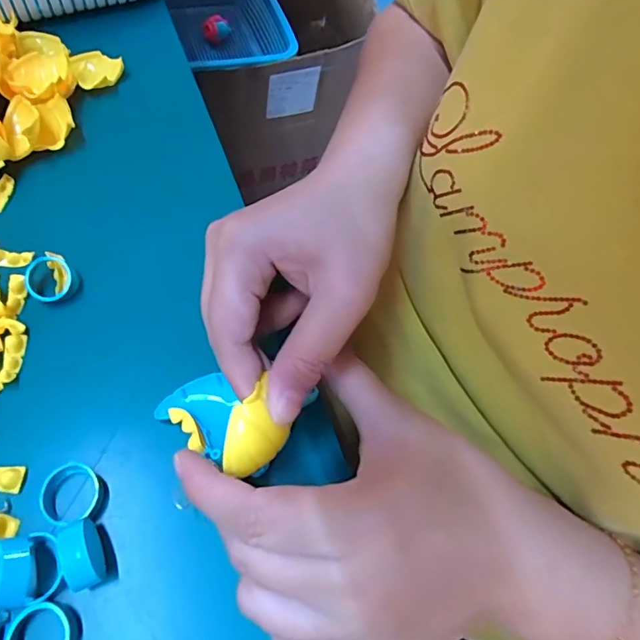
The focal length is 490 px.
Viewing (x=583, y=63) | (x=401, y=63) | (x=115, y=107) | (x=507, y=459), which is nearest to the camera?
(x=583, y=63)

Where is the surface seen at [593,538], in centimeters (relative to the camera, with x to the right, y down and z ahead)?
(10.6, 8.5, 22.6)

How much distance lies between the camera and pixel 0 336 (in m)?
0.245

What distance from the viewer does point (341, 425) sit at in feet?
0.856

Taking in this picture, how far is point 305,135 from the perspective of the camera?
3.256ft

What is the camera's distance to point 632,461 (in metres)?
0.198

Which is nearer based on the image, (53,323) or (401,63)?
(53,323)

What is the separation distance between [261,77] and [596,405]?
800 millimetres

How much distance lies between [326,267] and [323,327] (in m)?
0.025

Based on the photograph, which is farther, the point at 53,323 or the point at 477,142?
the point at 53,323

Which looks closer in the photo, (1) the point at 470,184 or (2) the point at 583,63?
(2) the point at 583,63

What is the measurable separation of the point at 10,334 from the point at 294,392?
0.523ft

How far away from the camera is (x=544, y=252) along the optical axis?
0.213 m

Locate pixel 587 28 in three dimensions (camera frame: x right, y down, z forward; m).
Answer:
(0.095, -0.106, 0.181)

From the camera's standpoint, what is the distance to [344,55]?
87.1 cm

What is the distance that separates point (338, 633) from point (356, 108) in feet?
0.830

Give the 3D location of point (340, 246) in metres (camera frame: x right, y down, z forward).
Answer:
(0.007, -0.032, 0.206)

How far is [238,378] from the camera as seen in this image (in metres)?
0.206

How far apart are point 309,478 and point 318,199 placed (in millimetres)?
134

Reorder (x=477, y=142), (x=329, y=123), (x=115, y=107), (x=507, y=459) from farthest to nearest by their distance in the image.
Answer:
(x=329, y=123) > (x=115, y=107) > (x=507, y=459) > (x=477, y=142)

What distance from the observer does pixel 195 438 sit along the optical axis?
22.4 cm

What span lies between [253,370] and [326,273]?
51 mm

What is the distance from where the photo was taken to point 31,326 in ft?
0.845
